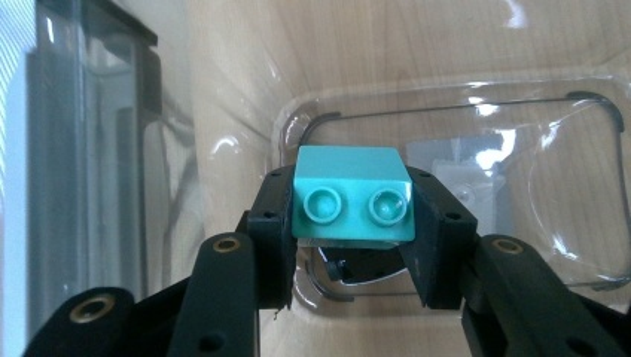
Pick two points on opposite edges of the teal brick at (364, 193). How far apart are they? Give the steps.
Real span ≈ 3.4 cm
Endpoints: (293, 191), (410, 195)
Span in the image = sqrt((410 - 293)^2 + (195 - 191)^2) = 117 px
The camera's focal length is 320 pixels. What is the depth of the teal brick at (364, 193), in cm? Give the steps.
Distance from the camera = focal length * real span / span in the image = 320 * 3.4 / 117 = 9.3 cm
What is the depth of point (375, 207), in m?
0.093
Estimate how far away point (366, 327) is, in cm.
17.6
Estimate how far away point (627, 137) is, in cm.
17.0
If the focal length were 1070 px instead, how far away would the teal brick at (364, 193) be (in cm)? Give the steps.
Distance from the camera = focal length * real span / span in the image = 1070 * 3.4 / 117 = 31.1 cm
